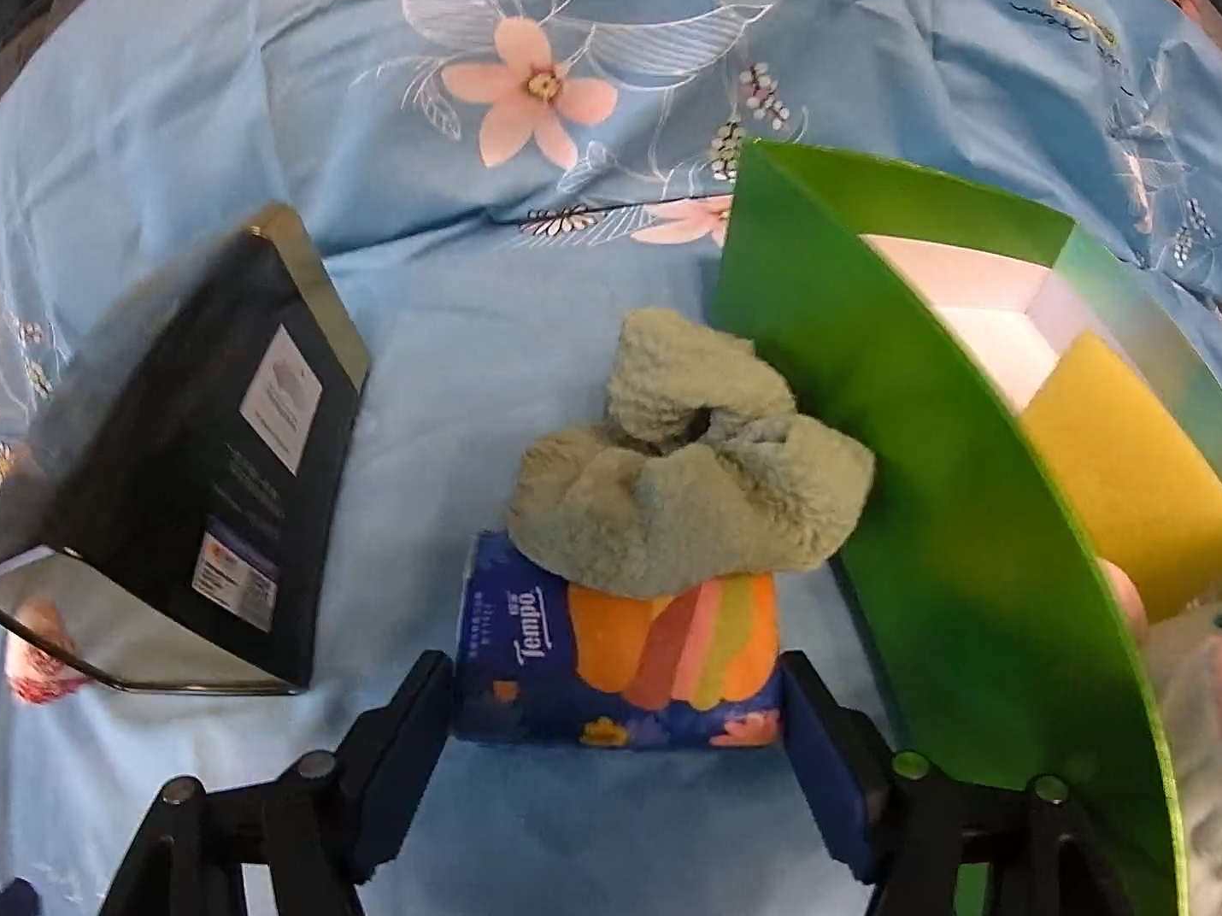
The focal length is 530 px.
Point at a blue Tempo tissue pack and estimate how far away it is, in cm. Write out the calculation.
Position in the image: (625, 659)
Opposite edges: (461, 635), (778, 654)
Apparent size = sqrt((778 - 461)^2 + (654 - 635)^2) = 318 px
Real size: about 6.8 cm
Depth = focal length * real size / apparent size = 530 * 6.8 / 318 = 11.3 cm
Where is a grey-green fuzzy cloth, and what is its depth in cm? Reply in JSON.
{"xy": [685, 479], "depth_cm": 9.8}
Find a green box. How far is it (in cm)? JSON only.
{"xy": [942, 496], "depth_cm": 8.7}
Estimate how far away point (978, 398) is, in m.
0.072
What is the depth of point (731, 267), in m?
0.158
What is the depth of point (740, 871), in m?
0.102
